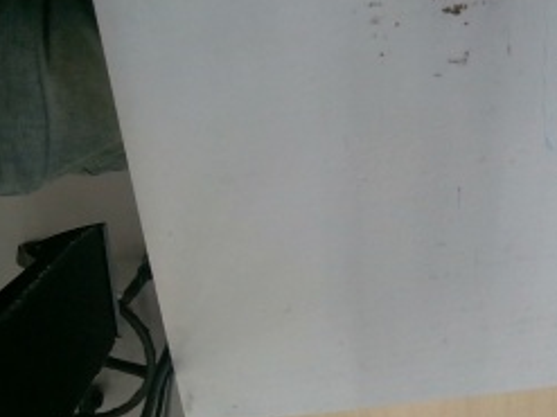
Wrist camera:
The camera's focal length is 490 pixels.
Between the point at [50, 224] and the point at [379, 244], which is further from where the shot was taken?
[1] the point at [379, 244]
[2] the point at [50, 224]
2

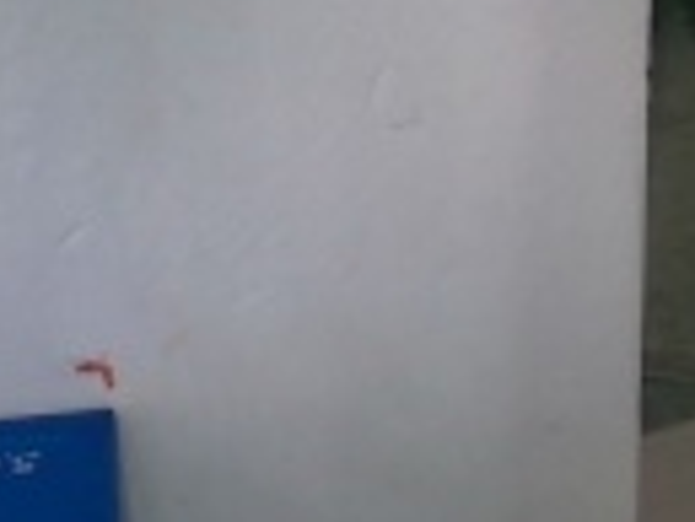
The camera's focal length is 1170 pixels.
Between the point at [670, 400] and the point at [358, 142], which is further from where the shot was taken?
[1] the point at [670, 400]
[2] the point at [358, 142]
1

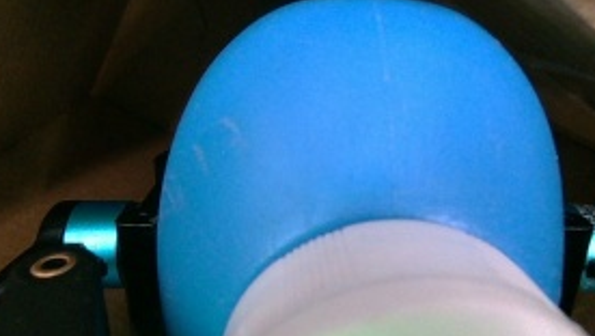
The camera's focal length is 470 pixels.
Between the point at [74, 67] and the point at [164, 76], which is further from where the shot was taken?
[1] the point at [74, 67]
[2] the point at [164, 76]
2

